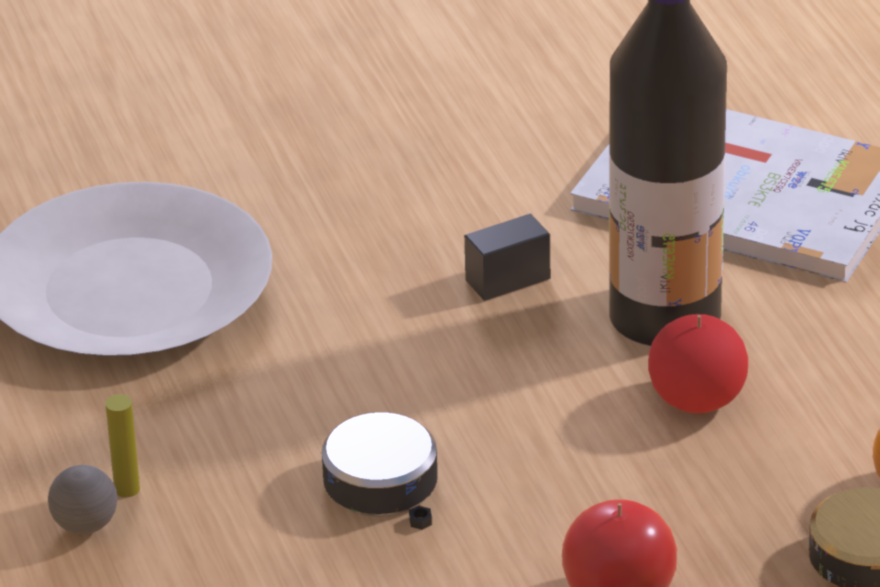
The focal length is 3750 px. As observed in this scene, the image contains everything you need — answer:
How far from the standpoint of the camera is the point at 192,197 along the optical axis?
3043 millimetres

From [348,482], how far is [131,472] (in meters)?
0.163

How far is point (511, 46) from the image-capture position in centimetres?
324.9

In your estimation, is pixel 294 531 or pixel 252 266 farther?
pixel 252 266

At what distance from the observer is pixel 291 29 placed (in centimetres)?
327.9

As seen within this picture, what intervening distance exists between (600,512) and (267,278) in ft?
1.420

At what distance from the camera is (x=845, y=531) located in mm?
2670

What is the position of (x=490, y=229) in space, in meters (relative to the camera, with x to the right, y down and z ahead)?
(0.040, -0.050, 2.955)

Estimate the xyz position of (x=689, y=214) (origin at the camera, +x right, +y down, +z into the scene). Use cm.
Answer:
(18.8, -6.0, 283.1)

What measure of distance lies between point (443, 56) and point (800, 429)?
585 mm

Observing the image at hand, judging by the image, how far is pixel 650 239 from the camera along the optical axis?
284.5 centimetres

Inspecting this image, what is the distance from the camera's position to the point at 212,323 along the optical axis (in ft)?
9.563

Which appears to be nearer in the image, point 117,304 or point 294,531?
point 294,531

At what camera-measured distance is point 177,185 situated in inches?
120.15

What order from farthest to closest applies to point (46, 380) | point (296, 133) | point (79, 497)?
point (296, 133) > point (46, 380) > point (79, 497)

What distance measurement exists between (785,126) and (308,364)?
0.483 m

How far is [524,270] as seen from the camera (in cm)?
295.8
